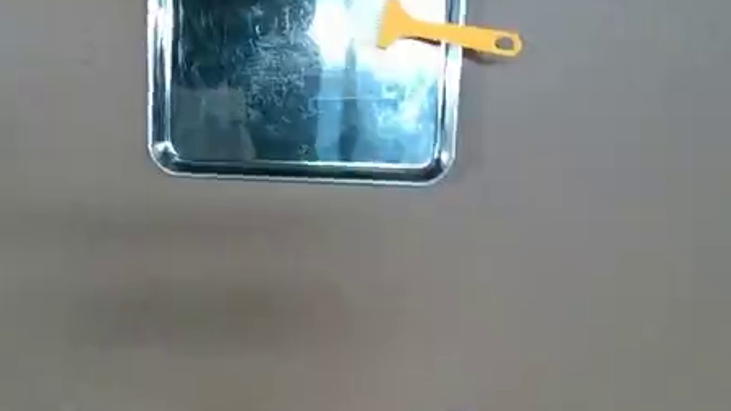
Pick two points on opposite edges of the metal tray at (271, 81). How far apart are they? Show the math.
Real span ≈ 26.7 cm
Opposite edges: (147, 57), (458, 59)
Apparent span = √((458 − 147)² + (59 − 57)²) = 311 px
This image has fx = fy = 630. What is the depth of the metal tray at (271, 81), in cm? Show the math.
Distance = focal length × real span / apparent span = 630 × 26.7 / 311 = 54.1 cm
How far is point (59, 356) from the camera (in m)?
0.61
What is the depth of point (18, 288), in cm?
60.1
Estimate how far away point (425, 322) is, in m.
0.57
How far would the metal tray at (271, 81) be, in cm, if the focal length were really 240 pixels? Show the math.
Distance = focal length × real span / apparent span = 240 × 26.7 / 311 = 20.6 cm
